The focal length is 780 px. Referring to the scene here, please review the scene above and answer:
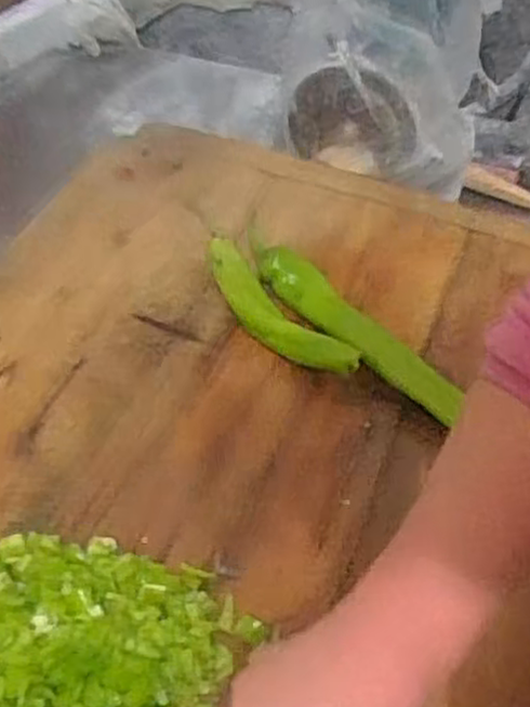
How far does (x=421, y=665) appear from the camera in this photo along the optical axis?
1.079 feet

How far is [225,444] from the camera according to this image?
58.7cm

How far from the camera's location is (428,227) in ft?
2.496

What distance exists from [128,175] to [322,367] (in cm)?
30.0

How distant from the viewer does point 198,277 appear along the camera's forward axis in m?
0.706

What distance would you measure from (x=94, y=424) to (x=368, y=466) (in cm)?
20.7

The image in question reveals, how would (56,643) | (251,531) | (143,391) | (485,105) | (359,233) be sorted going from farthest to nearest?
(485,105) > (359,233) > (143,391) > (251,531) > (56,643)

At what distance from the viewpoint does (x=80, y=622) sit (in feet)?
1.518

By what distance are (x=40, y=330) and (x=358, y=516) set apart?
300 millimetres

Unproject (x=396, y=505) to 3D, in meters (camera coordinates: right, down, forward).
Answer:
(0.095, 0.109, 0.556)

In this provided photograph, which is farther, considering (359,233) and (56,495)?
(359,233)

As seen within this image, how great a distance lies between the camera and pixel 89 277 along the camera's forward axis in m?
0.692

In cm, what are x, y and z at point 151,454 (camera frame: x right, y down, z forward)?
(-8.3, 7.5, 58.1)

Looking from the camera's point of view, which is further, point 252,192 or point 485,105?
point 485,105

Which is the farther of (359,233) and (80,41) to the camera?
(80,41)

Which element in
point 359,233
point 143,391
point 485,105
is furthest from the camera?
point 485,105

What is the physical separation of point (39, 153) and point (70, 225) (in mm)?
299

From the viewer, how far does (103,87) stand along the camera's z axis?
107.1 cm

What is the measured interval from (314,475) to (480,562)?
0.818 feet

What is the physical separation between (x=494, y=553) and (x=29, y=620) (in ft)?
0.919

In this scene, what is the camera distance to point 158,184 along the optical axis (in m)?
0.775

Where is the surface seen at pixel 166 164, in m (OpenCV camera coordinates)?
(-0.097, -0.187, 0.798)

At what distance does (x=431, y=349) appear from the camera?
2.113ft
